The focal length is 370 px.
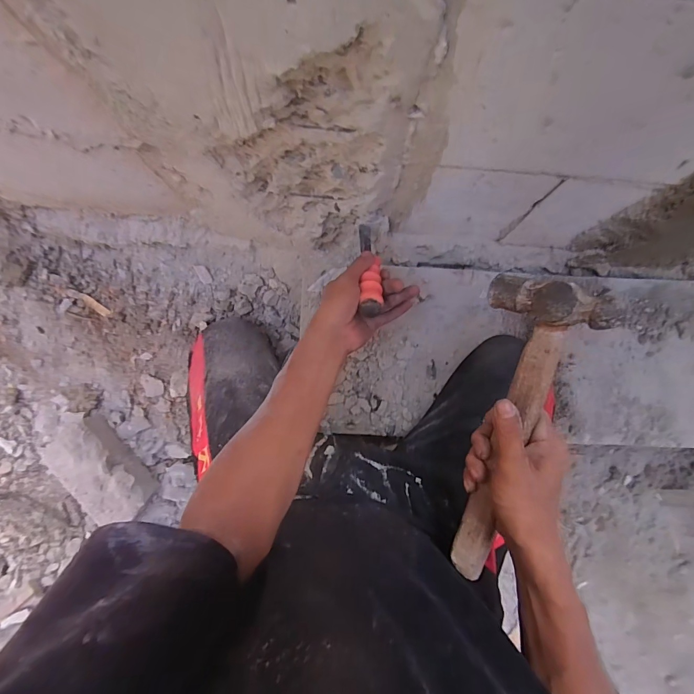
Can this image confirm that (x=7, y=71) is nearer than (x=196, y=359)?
Yes

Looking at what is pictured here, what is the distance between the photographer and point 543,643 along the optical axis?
306 mm

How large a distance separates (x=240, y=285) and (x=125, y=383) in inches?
11.71

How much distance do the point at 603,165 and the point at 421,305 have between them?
0.310 meters

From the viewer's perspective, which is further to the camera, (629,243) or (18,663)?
(629,243)

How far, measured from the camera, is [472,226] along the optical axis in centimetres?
59.4

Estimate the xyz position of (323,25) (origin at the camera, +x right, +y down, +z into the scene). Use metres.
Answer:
(-0.017, -0.229, 0.264)

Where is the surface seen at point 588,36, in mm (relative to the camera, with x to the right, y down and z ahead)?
(184, -236, 282)

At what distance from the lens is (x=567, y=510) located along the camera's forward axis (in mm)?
783

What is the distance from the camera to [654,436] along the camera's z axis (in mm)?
660

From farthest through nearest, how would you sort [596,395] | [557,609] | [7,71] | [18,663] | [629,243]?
[596,395]
[629,243]
[7,71]
[557,609]
[18,663]

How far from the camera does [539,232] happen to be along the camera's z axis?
1.993 ft

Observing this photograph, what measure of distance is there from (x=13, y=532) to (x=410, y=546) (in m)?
0.800

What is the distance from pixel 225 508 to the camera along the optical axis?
13.24 inches

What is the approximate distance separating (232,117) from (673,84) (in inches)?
15.41

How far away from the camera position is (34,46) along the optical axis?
12.23 inches

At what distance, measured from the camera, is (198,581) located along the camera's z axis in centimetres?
26.2

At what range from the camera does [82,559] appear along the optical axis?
10.74 inches

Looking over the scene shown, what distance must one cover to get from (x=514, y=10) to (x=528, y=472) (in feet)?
1.156

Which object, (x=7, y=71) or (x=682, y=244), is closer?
(x=7, y=71)

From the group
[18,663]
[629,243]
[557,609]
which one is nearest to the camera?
[18,663]

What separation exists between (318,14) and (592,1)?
19.0cm

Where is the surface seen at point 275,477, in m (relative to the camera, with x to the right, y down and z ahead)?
(-0.070, 0.128, 0.363)
